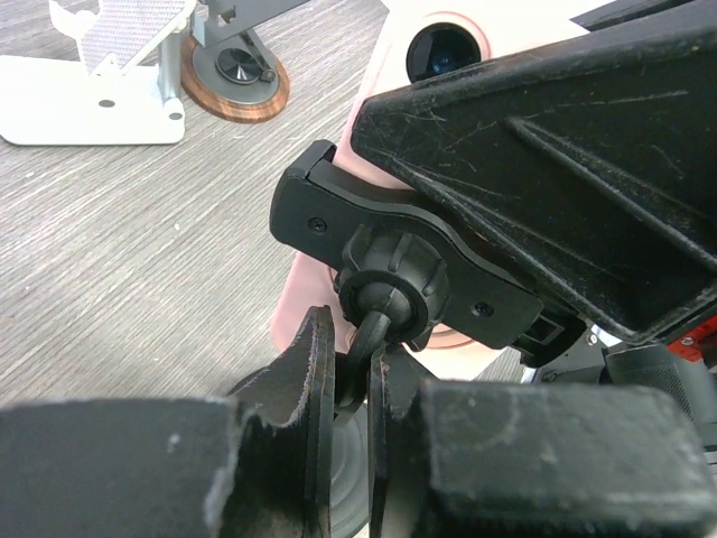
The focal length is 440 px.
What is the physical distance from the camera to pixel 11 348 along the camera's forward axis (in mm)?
236

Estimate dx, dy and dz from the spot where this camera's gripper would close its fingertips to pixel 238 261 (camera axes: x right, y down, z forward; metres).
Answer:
(-0.083, -0.025, 0.163)

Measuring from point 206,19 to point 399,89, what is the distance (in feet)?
0.91

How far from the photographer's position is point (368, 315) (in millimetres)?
112

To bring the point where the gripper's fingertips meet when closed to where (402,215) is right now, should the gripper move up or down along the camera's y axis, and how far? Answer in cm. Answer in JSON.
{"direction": "up", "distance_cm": 3.2}

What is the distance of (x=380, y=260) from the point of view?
0.11 m

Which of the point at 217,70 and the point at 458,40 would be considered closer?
the point at 458,40

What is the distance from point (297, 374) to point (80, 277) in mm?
233

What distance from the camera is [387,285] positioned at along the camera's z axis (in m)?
0.11

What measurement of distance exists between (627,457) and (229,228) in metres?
0.31

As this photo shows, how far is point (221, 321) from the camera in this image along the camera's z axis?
0.29m

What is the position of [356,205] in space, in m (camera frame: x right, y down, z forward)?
(-0.001, -0.016, 0.110)

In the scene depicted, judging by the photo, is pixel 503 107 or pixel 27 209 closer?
pixel 503 107

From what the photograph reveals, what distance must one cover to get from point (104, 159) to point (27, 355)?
0.14 metres

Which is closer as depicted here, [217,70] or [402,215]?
[402,215]

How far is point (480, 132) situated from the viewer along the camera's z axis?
90 millimetres

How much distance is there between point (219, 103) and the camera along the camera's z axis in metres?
0.34

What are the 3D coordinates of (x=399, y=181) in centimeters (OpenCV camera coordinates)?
(1.0, -2.3, 11.2)

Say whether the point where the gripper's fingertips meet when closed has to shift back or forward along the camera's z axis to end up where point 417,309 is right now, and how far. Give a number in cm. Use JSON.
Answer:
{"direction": "back", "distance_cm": 3.7}

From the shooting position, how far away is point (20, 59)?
28.7cm

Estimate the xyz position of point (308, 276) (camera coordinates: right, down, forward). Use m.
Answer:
(-0.017, 0.002, 0.151)

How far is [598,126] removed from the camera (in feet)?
0.26

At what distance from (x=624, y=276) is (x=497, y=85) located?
0.164 ft

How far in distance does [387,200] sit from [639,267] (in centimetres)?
5.8

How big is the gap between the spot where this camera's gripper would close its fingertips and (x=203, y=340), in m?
0.17

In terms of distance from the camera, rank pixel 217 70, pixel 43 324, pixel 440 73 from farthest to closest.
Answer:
pixel 217 70
pixel 43 324
pixel 440 73

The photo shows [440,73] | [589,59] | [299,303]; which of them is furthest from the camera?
[299,303]
